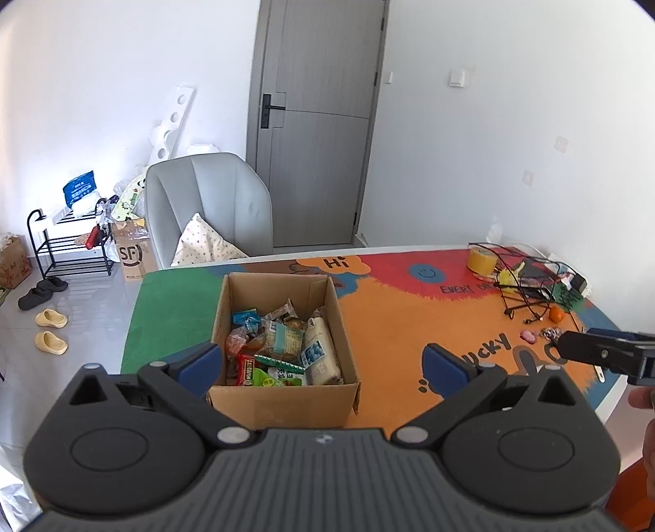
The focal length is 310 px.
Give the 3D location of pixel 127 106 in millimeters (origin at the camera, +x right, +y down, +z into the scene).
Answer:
(-1236, -1061, 1414)

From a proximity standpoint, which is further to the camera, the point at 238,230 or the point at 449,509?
the point at 238,230

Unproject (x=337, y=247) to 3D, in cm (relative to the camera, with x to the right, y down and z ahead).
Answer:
(11.7, -21.6, 247.1)

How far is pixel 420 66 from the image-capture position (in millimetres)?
1396

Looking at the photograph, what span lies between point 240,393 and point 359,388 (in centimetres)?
12.2

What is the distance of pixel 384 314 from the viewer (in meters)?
0.563

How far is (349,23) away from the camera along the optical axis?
5.094 ft

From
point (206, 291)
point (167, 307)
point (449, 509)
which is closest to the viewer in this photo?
point (449, 509)

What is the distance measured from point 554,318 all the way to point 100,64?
2.509 m

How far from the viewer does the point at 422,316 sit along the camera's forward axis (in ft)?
1.867

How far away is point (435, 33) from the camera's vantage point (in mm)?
1198

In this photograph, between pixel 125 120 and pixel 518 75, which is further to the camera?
pixel 125 120

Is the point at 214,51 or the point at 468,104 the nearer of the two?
the point at 468,104

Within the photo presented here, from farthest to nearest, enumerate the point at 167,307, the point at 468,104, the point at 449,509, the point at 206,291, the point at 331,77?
1. the point at 331,77
2. the point at 468,104
3. the point at 206,291
4. the point at 167,307
5. the point at 449,509

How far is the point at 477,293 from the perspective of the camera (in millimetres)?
663

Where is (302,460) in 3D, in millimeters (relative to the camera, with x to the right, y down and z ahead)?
(-4, 37, 52)

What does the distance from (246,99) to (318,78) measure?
0.502 meters

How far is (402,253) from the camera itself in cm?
80.0

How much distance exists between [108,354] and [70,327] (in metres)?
0.400

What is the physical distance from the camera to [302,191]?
84.55 inches

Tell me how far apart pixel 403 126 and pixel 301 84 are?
72.1 cm

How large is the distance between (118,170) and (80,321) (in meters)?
1.002

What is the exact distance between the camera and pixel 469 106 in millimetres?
1140
